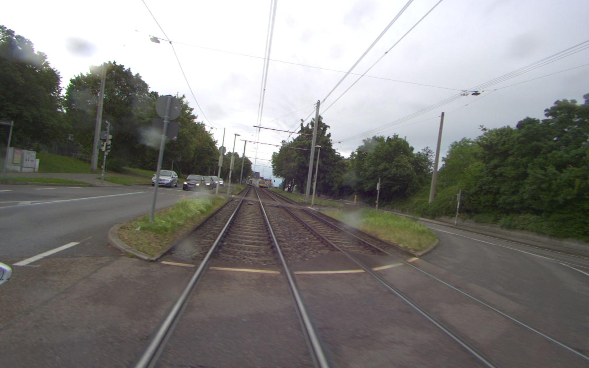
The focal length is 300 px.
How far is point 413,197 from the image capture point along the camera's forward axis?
42.3m

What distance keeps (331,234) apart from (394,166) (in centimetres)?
3359

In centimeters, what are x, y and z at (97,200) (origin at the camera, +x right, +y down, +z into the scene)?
(-832, 35, 1269)

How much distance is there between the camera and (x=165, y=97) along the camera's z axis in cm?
753

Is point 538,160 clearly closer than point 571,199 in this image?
No

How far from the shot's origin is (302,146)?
41076 millimetres

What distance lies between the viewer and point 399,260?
7.88m

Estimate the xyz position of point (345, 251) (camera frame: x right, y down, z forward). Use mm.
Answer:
(1497, 1718, 9177)

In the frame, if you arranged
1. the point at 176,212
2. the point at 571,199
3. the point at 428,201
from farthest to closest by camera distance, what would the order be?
1. the point at 428,201
2. the point at 571,199
3. the point at 176,212

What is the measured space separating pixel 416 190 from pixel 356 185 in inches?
475

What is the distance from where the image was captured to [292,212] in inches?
839

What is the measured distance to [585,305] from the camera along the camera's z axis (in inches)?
221

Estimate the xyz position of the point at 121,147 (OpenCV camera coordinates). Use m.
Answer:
(-21.94, -5.37, 38.09)

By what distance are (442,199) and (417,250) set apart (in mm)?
27537

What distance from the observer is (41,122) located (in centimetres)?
2245

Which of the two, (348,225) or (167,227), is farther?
(348,225)

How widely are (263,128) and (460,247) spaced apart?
24228 millimetres

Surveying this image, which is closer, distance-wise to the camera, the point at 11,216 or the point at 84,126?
the point at 11,216

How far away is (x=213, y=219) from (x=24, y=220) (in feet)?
17.6

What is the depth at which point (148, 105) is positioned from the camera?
130ft

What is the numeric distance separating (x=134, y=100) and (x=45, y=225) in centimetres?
3600

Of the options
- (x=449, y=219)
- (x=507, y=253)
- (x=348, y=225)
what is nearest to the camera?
(x=507, y=253)

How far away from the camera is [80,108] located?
120 ft
